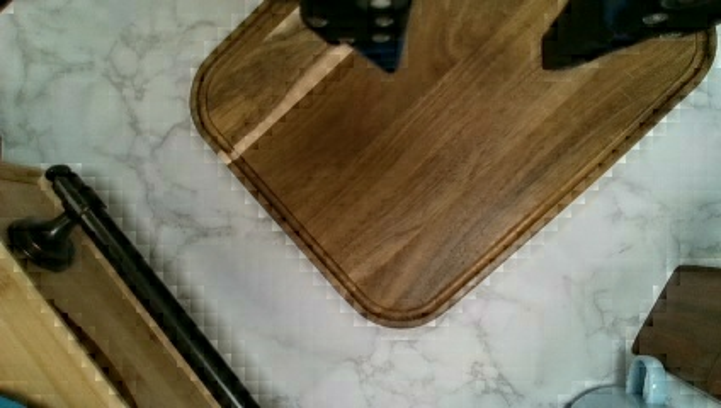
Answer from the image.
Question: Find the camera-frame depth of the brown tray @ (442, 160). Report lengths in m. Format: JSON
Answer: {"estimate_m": 0.452}

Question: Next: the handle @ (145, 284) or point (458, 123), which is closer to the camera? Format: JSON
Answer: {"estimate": "handle @ (145, 284)"}

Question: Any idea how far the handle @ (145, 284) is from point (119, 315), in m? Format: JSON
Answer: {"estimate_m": 0.057}

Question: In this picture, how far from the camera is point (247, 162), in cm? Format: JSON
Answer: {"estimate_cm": 47.1}

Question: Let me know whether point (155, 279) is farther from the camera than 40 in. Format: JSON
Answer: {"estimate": false}

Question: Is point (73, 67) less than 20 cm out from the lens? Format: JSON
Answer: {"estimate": false}

